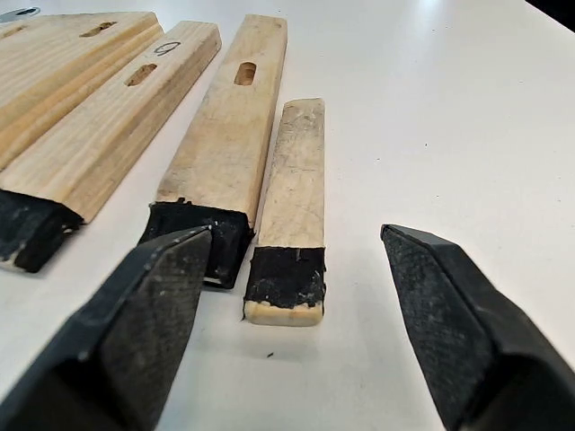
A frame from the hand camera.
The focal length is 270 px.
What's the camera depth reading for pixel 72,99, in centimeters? roughly 17 cm
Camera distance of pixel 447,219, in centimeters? roughly 13 cm
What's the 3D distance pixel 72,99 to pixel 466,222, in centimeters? roughly 24 cm
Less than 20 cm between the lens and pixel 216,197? yes
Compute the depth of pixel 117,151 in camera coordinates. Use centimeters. roughly 14 cm
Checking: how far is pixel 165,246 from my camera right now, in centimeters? roughly 7 cm
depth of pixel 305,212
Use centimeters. roughly 11 cm
